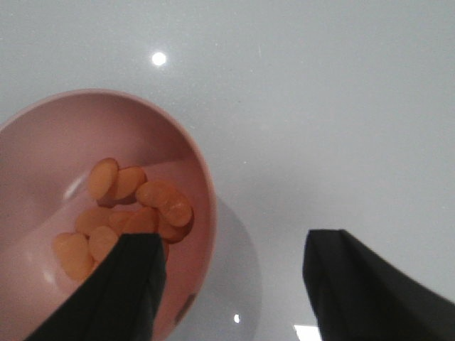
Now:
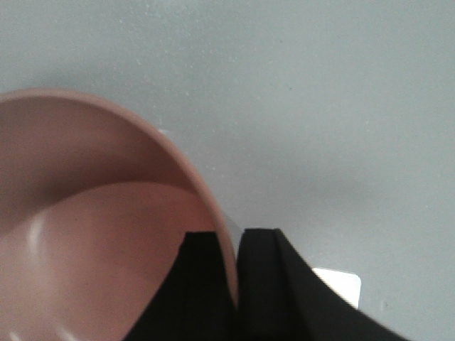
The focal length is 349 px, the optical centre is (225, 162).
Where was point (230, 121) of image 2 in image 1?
[194, 126]
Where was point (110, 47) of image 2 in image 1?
[105, 82]
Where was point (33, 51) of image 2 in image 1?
[50, 88]
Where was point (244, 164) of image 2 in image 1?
[206, 157]
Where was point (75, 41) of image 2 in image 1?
[80, 79]
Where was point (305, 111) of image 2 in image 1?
[247, 116]
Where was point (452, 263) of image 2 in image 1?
[365, 216]
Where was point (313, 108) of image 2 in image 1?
[253, 114]
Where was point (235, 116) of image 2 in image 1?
[197, 123]
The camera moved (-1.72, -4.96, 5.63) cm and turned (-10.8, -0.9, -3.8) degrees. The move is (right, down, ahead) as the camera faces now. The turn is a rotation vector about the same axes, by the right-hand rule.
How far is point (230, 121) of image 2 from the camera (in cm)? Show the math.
Same point in image 1: (194, 126)
Lens distortion: small
With the camera's turn undone = (194, 126) rotated by (10.8, 0.9, 3.8) degrees = (203, 56)
Parallax in y = 56 − 121 = -65 px
Pixels from centre = 56 − 162 = -106 px
Depth = (focal length × move down − pixels from centre × move ahead) ÷ parallax = (349 × (-4.96) − (-106) × 5.63) ÷ (-65) = (-1731.04 − (-596.78)) ÷ (-65) = -1134.26 ÷ (-65) = 17.5 cm
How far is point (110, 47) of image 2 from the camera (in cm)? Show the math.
Same point in image 1: (105, 82)
Lens distortion: small
With the camera's turn undone = (105, 82) rotated by (10.8, 0.9, 3.8) degrees = (112, 1)
Parallax in y = 1 − 47 = -46 px
Pixels from centre = 1 − 162 = -161 px
Depth = (focal length × move down − pixels from centre × move ahead) ÷ parallax = (349 × (-4.96) − (-161) × 5.63) ÷ (-46) = (-1731.04 − (-906.43)) ÷ (-46) = -824.61 ÷ (-46) = 17.9 cm
